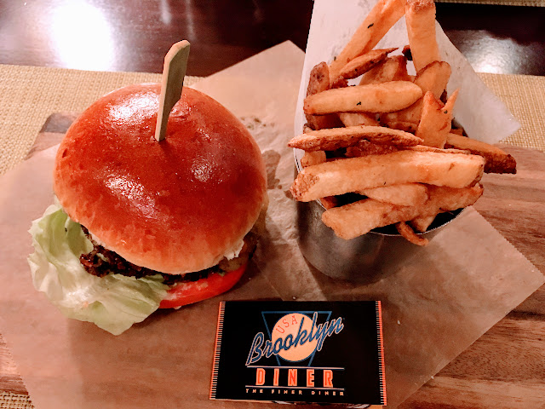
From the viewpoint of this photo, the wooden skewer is 11 inches away.
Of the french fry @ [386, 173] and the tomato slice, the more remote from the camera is the tomato slice.
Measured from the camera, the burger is 12 inches away.
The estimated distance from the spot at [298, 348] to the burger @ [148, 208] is 4 inches.
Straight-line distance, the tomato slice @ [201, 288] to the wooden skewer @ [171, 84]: 4 inches.
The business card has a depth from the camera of 13 inches.
